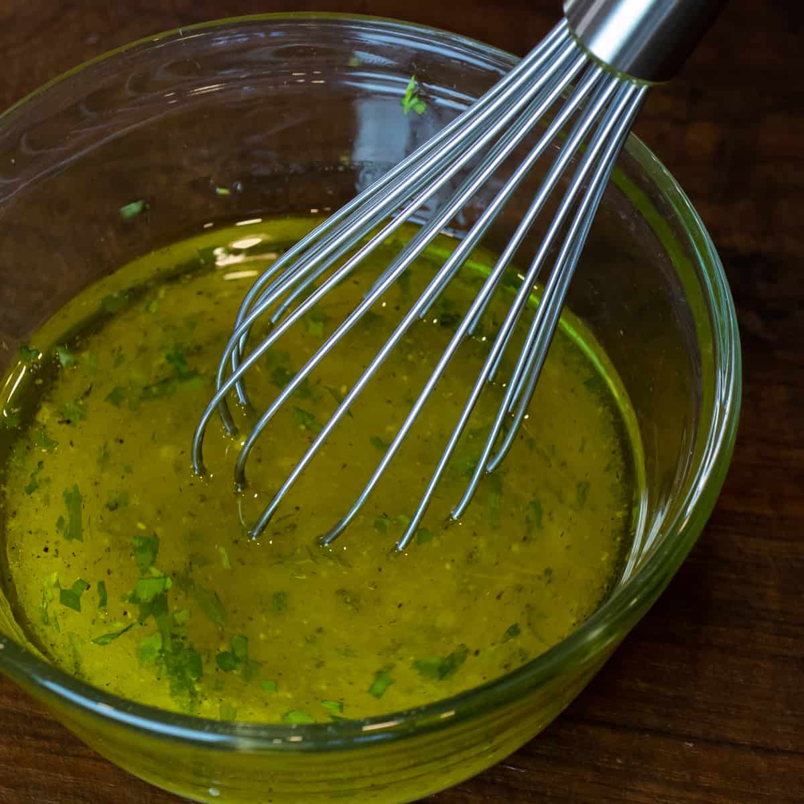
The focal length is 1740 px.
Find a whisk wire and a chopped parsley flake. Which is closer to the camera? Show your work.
Whisk wire: pixel (431, 289), depth ≈ 34.6 cm
Chopped parsley flake: pixel (72, 516), depth ≈ 39.9 cm
Comparison: 34.6 < 39.9
Closer to the camera: whisk wire
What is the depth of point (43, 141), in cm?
42.4
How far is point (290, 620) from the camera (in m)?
0.382
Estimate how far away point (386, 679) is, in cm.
37.2
